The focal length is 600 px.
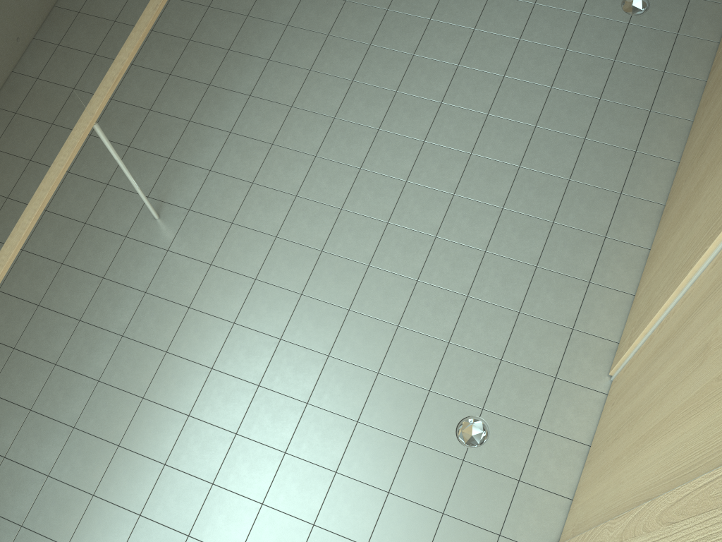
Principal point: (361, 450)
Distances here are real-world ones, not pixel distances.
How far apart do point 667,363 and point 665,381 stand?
0.12m

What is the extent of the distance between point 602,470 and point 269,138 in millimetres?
3090

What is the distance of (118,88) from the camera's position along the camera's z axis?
4307 mm

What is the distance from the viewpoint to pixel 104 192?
4.08 metres

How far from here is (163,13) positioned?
4.45 metres

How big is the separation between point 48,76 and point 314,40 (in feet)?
6.51

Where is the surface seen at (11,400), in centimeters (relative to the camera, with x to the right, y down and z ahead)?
(-218, -31, 374)

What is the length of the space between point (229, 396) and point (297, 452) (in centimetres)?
55

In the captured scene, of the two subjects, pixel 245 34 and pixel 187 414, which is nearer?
pixel 187 414

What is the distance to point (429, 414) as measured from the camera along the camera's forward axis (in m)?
3.45

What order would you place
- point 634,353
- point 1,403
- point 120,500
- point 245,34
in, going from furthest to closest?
point 245,34
point 1,403
point 120,500
point 634,353

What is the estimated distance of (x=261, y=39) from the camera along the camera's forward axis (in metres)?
4.29

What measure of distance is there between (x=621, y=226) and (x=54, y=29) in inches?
173

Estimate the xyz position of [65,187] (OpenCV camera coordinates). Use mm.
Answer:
(-2032, -1810, 4124)

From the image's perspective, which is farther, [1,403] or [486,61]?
[486,61]

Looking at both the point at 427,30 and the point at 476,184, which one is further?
the point at 427,30

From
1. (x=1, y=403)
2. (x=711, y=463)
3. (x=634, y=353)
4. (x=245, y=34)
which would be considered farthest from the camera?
(x=245, y=34)

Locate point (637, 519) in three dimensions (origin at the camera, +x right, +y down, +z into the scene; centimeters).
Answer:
(85, 21, 185)

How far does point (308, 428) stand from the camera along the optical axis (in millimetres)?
3502

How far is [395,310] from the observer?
3641 millimetres

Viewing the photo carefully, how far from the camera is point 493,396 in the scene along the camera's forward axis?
135 inches

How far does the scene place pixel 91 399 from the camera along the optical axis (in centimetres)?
369

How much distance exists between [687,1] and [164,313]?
4058 mm
